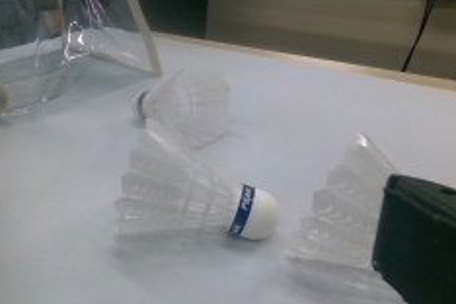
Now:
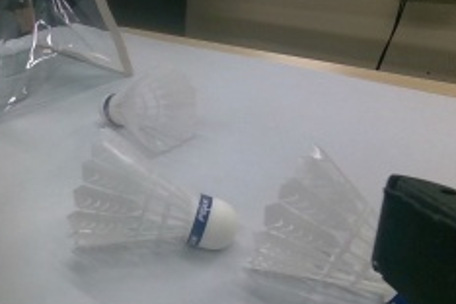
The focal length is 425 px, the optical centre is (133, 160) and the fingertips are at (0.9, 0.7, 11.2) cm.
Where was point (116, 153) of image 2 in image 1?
[161, 142]
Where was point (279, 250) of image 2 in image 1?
[327, 237]
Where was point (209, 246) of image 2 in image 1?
[250, 236]
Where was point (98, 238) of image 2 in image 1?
[142, 225]
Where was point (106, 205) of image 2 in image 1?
[152, 192]
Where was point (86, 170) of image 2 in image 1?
[134, 157]
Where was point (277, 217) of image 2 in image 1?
[326, 203]
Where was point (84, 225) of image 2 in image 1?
[130, 211]
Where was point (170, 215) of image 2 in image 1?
[213, 204]
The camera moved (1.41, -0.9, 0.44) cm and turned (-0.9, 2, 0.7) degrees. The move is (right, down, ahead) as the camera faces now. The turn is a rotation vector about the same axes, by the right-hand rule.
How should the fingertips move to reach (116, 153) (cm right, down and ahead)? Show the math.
Same point in image 1: (161, 142)
Lens distortion: small
Corrected for the turn = (161, 142) rotated by (0.9, -2, -0.7) degrees = (146, 135)
Shift in x = 146 - 116 = 30 px
Pixels from centre = 146 - 133 = 13 px
Depth = (focal length · move right - pixels from centre · move ahead) / shift = (425 · 1.41 - 13 · 0.44) / 30 = (599.25 - 5.72) / 30 = 593.53 / 30 = 19.8 cm
Right of the camera = (x - centre x) · depth / focal length = (116 - 133) · 19.8 / 425 = -0.8 cm
Down from the camera = (y - centre y) · depth / focal length = (153 - 160) · 19.8 / 425 = -0.3 cm
Offset = (right, down, depth) - fingertips = (-0.8, -0.3, 19.8) - (0.9, 0.7, 11.2) = (-1.7, -1.0, 8.6) cm
Between the fingers? no
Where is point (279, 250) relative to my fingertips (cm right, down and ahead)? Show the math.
Same point in image 1: (327, 237)
Lens distortion: small
Corrected for the turn = (327, 237) rotated by (0.9, -2, -0.7) degrees = (310, 227)
Shift in x = 310 - 279 = 31 px
Pixels from centre = 310 - 133 = 177 px
Depth = (focal length · move right - pixels from centre · move ahead) / shift = (425 · 1.41 - 177 · 0.44) / 31 = (599.25 - 77.88) / 31 = 521.37 / 31 = 16.8 cm
Right of the camera = (x - centre x) · depth / focal length = (279 - 133) · 16.8 / 425 = 5.8 cm
Down from the camera = (y - centre y) · depth / focal length = (250 - 160) · 16.8 / 425 = 3.6 cm
Offset = (right, down, depth) - fingertips = (5.8, 3.6, 16.8) - (0.9, 0.7, 11.2) = (4.9, 2.9, 5.6) cm
Between the fingers? no
